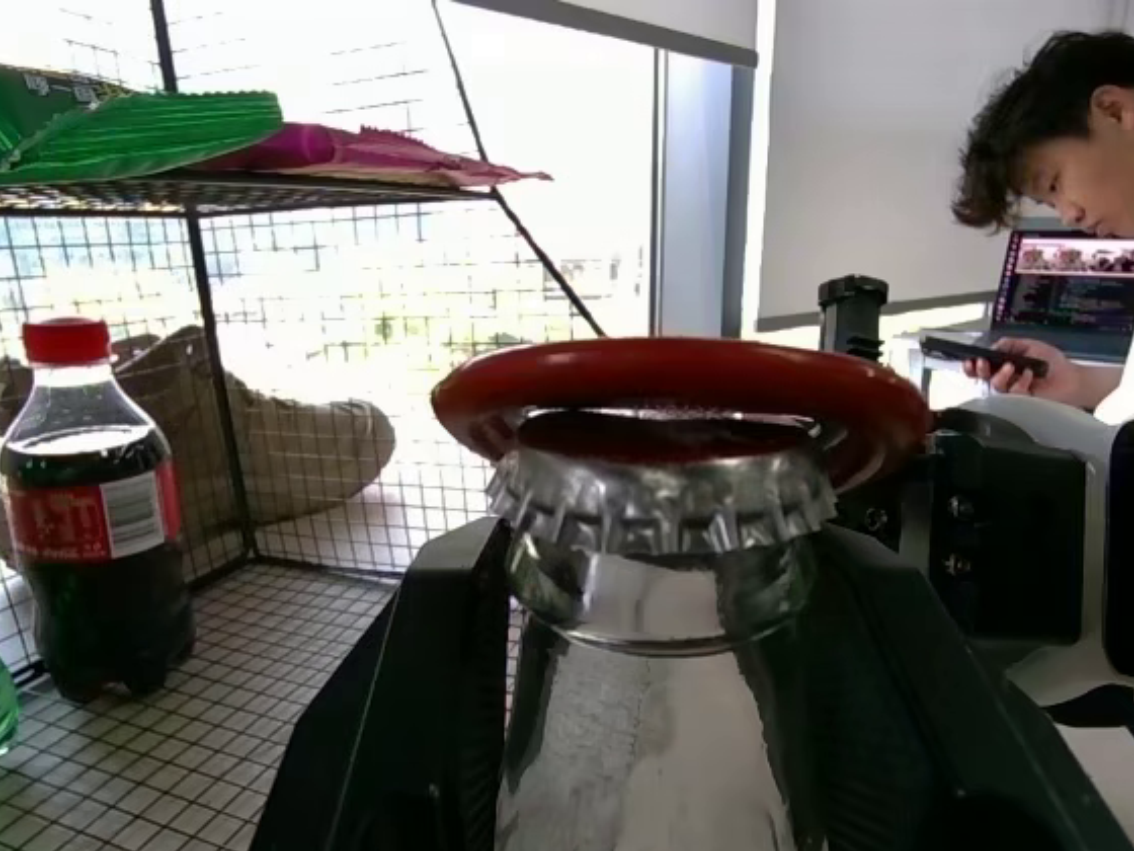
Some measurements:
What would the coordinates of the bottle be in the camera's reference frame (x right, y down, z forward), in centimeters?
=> [-18.6, -0.9, 30.1]
